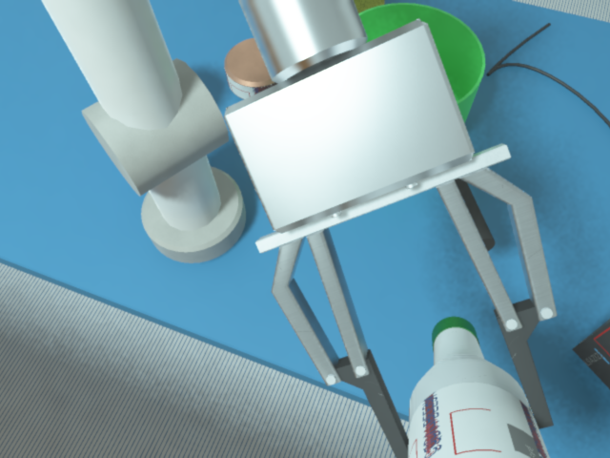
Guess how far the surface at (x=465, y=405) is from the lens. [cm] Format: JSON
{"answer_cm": 23.1}
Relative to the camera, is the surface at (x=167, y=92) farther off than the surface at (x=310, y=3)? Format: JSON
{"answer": true}
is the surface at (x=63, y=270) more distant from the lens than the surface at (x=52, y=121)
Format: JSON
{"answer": false}
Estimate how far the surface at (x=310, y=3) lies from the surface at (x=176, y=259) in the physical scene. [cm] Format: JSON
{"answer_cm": 41.8}
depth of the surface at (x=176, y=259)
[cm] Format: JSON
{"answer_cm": 58.1}
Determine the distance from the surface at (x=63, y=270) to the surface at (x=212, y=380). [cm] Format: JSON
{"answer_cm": 67.1}
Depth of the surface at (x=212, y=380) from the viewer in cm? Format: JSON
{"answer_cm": 119.5}
